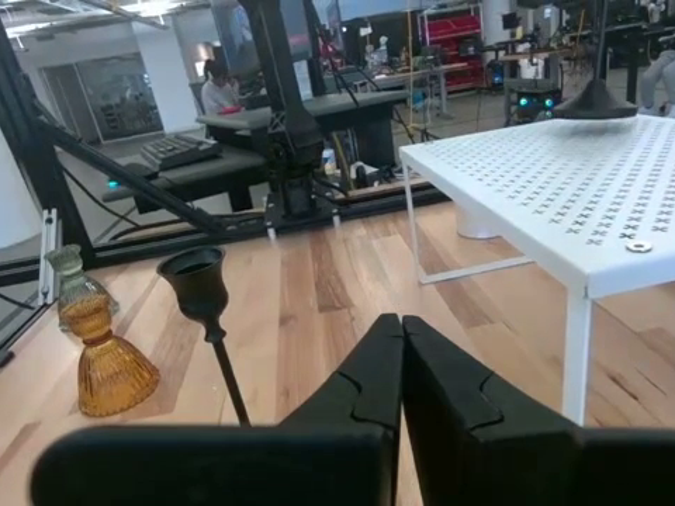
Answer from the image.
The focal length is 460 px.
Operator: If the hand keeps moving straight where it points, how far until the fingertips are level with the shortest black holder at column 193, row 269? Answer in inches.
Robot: 3.8
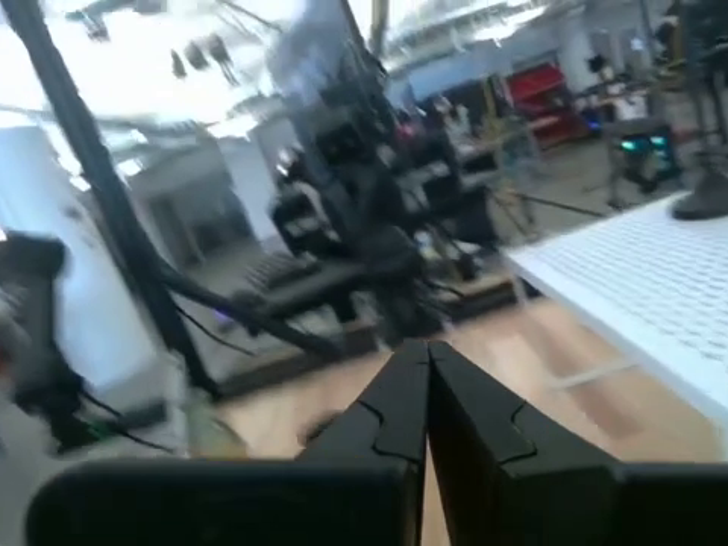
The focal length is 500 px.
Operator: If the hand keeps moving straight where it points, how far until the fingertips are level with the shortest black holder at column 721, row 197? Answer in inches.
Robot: 11.2
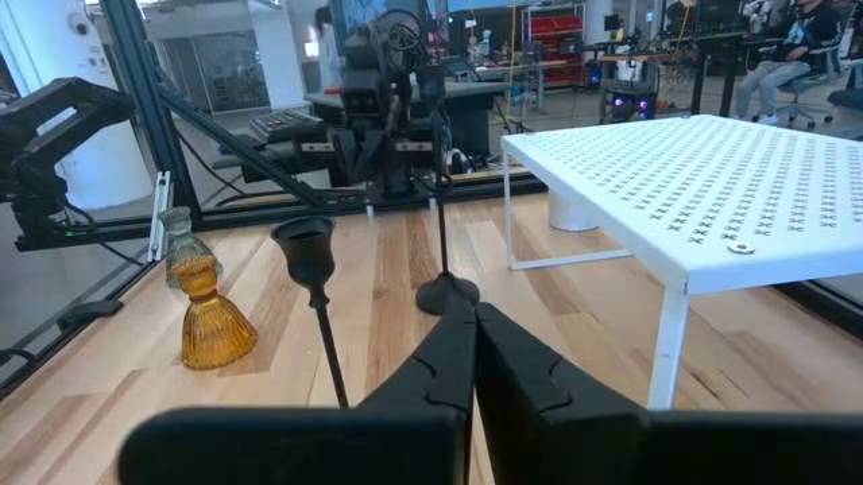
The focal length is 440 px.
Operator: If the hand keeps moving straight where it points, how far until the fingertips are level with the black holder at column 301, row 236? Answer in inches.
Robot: 4.1
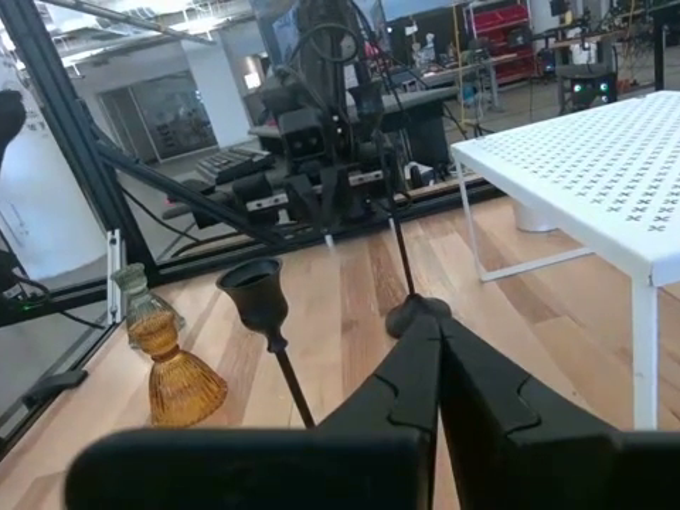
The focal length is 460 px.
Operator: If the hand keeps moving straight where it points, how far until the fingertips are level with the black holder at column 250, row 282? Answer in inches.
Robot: 4.0
